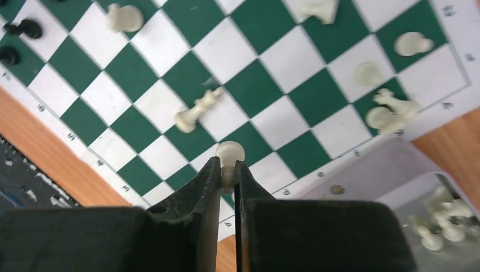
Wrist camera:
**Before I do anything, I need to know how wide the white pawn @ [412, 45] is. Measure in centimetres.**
1.5

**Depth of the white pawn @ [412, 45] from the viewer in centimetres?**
16.6

